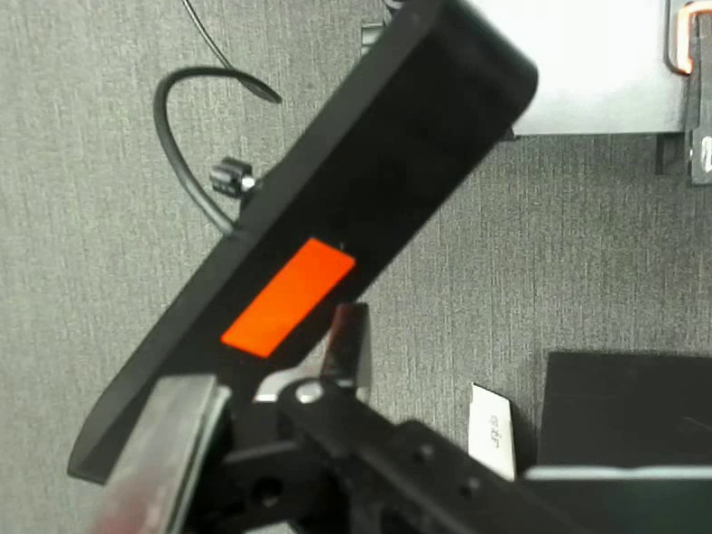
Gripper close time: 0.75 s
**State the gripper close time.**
0.75 s

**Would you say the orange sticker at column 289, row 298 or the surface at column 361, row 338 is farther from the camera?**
the orange sticker at column 289, row 298

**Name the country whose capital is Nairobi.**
Kenya

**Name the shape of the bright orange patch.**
A rectangle

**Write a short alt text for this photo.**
A robot gripper reaches toward a long black device with an orange patch on a grey textured surface.

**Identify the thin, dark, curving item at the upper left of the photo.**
It is a dark cable.

